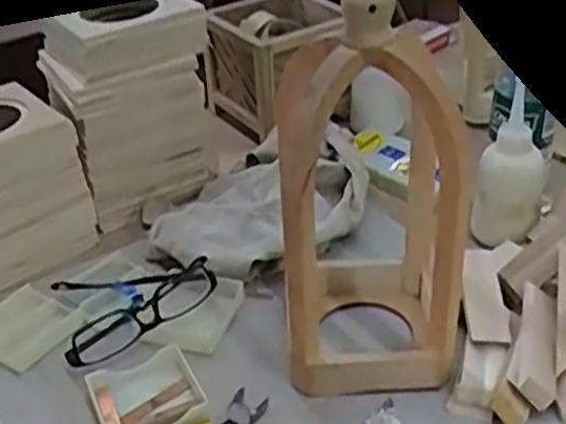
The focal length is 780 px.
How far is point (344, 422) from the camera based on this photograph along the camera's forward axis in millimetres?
538

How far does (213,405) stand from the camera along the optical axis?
0.555 m

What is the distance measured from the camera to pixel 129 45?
0.756m

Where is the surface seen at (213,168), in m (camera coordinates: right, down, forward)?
(-0.076, -0.048, 0.853)

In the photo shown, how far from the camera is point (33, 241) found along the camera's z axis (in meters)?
0.730

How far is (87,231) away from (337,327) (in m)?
0.260

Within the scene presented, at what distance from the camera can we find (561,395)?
0.546 metres

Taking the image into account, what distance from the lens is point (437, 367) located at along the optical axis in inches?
22.44

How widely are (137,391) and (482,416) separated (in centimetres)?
25.2

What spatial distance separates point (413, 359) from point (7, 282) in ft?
1.196

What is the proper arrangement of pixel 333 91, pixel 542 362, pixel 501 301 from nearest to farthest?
pixel 333 91 → pixel 542 362 → pixel 501 301

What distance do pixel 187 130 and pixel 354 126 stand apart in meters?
0.216

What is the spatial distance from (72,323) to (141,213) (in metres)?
0.177

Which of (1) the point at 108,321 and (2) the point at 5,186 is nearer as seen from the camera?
(1) the point at 108,321

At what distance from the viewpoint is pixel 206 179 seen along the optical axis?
2.678ft

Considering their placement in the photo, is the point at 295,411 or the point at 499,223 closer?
the point at 295,411

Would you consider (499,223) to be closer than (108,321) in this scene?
No

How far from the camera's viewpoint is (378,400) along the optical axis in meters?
0.558

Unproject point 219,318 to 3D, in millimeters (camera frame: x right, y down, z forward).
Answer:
(-52, 87, 641)

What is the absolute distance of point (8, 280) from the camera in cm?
69.8

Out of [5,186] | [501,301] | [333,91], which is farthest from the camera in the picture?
[5,186]

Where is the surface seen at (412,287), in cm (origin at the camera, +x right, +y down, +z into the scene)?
(10.7, 6.2, 64.9)

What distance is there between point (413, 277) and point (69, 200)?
1.071 ft
